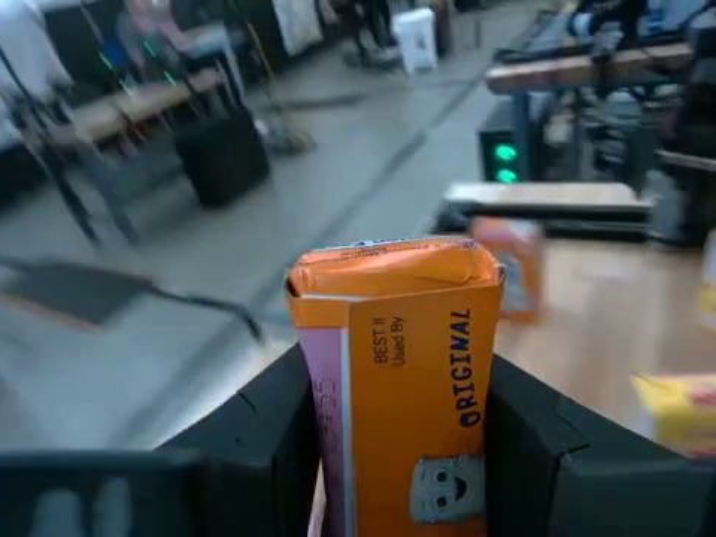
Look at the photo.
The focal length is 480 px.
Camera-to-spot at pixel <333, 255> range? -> 7.9cm
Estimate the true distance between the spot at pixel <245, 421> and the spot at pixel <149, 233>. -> 382.0cm
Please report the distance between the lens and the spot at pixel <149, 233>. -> 355.3cm
